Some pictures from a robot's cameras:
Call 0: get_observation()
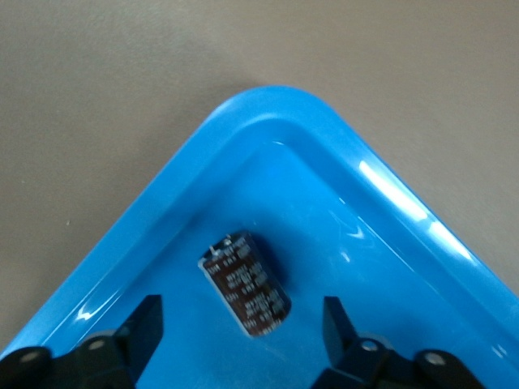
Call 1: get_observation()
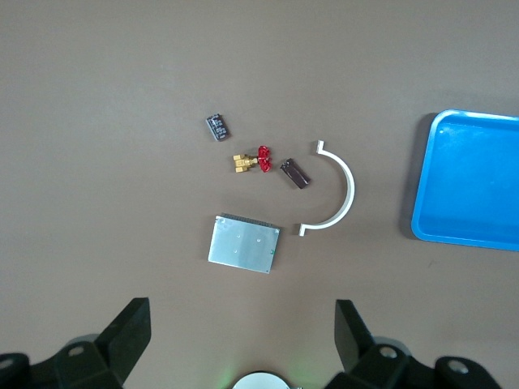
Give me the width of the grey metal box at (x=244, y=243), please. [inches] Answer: about 5.1 in
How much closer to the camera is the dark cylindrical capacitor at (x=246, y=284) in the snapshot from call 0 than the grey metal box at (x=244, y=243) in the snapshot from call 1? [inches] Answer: 19.3 in
